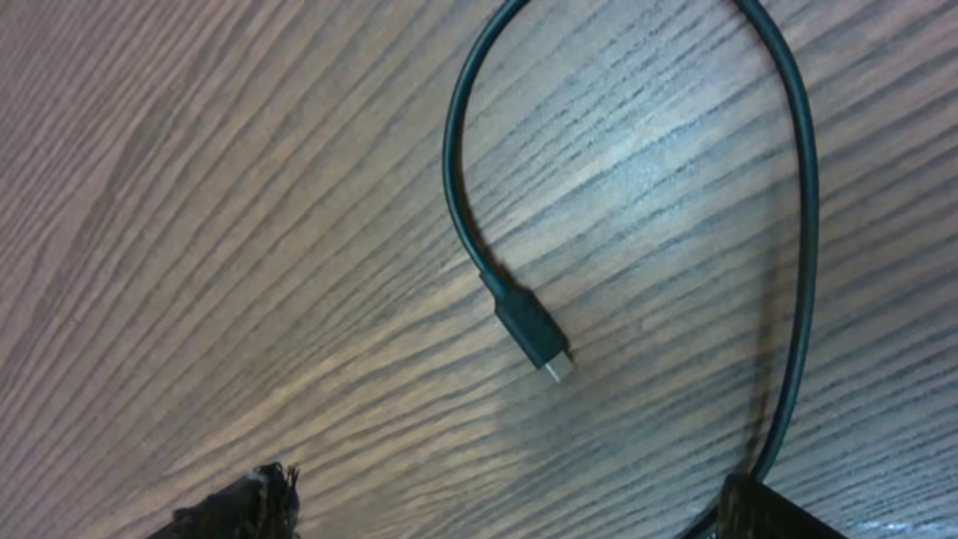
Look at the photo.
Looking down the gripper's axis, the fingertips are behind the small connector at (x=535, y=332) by 78 millimeters.
